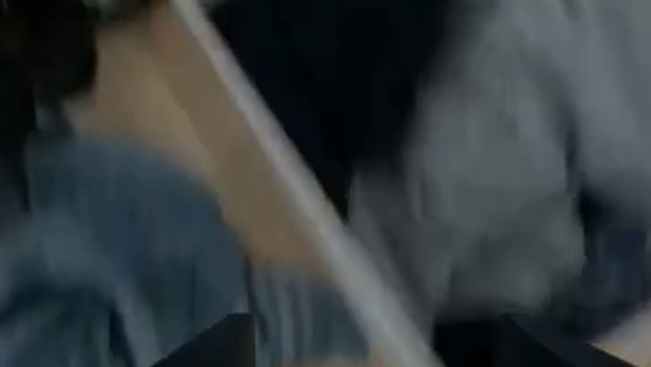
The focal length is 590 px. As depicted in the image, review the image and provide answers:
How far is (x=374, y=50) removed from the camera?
33.5 cm

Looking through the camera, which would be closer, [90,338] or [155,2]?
[90,338]

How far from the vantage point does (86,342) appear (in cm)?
40.0

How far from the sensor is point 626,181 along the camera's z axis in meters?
0.332

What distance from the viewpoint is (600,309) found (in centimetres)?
33.7

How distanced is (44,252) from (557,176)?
1.013 ft

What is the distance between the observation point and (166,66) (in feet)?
1.934

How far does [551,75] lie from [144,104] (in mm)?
384

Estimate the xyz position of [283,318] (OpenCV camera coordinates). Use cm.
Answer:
(-3.0, 9.7, 41.8)

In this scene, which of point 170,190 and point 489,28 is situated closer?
point 489,28

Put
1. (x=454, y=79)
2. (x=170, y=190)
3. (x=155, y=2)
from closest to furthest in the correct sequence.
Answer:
(x=454, y=79) → (x=170, y=190) → (x=155, y=2)

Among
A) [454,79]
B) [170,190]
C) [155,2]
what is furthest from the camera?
[155,2]

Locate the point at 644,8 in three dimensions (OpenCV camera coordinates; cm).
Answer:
(17.7, -9.7, 33.9)

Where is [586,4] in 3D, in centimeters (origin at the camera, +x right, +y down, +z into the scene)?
(14.3, -9.7, 33.4)

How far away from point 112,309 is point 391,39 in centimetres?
25.8

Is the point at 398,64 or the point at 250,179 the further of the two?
the point at 250,179

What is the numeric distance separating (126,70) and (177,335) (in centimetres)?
30.3

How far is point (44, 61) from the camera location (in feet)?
1.259

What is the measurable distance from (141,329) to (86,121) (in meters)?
0.281

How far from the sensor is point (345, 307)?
1.446 ft

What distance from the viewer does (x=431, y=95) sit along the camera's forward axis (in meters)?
0.325

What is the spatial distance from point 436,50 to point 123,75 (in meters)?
0.370

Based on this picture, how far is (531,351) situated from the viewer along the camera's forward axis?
89mm
